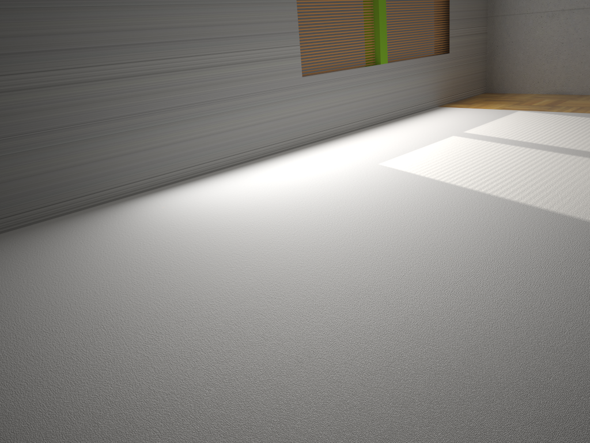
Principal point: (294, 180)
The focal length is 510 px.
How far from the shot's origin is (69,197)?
3495 mm

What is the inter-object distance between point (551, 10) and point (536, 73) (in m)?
0.84

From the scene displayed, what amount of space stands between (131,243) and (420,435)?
1998mm

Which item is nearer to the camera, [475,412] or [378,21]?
[475,412]

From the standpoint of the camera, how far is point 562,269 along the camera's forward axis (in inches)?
86.0

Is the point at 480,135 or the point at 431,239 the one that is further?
the point at 480,135

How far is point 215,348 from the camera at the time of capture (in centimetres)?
183

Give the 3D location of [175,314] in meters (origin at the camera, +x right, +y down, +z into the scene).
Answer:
(-0.49, 0.55, 2.08)

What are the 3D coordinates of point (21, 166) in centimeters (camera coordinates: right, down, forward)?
(-175, -9, 325)

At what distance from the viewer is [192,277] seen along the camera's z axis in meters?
2.40

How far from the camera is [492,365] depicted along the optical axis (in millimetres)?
1611

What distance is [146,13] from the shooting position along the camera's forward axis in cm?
370

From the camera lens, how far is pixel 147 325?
6.63 ft

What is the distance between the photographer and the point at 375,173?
12.7 feet

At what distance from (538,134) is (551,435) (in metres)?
3.89

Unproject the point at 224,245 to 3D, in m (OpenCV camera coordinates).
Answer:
(-0.38, 0.35, 2.74)

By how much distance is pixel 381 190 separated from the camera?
345cm

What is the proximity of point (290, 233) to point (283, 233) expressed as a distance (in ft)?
0.14

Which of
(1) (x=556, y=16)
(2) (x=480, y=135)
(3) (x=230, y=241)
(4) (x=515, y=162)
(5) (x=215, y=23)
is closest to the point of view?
(3) (x=230, y=241)

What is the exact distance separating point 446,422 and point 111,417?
0.98 meters

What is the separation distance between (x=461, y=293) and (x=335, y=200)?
137 cm

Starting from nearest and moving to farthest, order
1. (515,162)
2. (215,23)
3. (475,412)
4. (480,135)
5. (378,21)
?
(475,412)
(515,162)
(215,23)
(480,135)
(378,21)
